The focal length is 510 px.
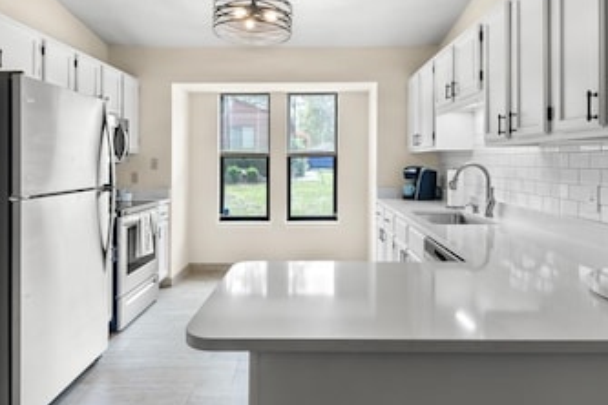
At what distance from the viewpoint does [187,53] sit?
5.23 metres

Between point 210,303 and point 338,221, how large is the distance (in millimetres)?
4887

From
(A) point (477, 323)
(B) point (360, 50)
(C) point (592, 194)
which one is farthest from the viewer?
(B) point (360, 50)

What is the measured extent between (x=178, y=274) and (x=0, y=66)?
10.2 ft

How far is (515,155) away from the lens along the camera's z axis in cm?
319

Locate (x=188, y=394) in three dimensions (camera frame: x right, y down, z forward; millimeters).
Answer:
(-615, 1014, 2848)

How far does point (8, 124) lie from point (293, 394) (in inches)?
71.4

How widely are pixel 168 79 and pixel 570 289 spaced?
4.61m

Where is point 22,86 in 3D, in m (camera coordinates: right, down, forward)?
(-1.22, -0.51, 2.19)

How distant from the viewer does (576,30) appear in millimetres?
1732

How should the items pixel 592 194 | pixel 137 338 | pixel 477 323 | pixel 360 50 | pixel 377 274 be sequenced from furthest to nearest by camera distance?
pixel 360 50 > pixel 137 338 > pixel 592 194 > pixel 377 274 > pixel 477 323

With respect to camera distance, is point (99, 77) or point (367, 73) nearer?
point (99, 77)

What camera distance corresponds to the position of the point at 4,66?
2991mm

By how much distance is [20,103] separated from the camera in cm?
220

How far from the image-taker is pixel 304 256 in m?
6.21

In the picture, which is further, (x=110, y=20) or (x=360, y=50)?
(x=360, y=50)

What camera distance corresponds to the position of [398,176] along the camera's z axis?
17.5ft

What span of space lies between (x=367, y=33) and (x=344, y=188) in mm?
1986

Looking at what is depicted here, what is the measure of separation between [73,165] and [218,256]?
3545mm

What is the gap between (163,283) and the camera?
5.29 metres

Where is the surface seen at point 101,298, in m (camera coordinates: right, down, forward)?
(-1.21, 0.56, 3.11)

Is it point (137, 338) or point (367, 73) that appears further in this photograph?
point (367, 73)

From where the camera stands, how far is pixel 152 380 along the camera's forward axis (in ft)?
9.95
